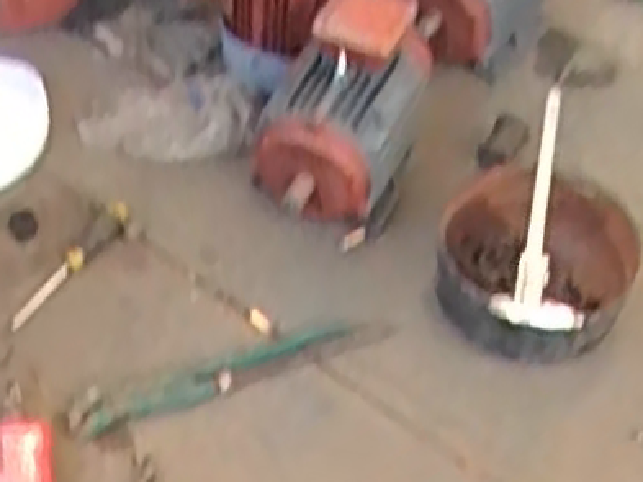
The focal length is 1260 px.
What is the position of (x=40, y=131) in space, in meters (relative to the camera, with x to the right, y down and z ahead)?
(-0.387, -0.150, 1.740)

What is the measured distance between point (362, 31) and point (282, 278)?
1.107 ft

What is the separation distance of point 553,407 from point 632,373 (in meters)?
0.114

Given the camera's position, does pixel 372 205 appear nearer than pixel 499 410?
No

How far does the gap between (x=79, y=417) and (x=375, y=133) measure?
53.0 centimetres

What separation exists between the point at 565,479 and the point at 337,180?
48.0 cm

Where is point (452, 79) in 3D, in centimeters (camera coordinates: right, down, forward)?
(19.7, -24.4, 190.1)

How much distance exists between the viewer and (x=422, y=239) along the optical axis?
1684 millimetres

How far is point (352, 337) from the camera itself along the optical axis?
5.055ft

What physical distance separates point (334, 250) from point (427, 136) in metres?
0.306

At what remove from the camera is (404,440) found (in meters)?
1.464

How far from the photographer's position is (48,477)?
4.531 ft

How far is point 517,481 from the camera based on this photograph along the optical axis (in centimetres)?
143.8

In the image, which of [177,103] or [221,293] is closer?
[221,293]

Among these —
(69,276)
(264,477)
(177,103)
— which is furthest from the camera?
(177,103)

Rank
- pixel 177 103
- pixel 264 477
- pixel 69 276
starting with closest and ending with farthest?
pixel 264 477 → pixel 69 276 → pixel 177 103

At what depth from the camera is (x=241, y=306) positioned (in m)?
1.579

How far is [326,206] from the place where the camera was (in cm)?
164.5

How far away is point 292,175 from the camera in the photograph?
162.8cm

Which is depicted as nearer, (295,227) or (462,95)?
(295,227)

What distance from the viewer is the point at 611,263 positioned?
5.296ft

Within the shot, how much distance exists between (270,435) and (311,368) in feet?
0.322

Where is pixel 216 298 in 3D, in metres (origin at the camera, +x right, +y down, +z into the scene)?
(-0.132, 0.072, 1.582)
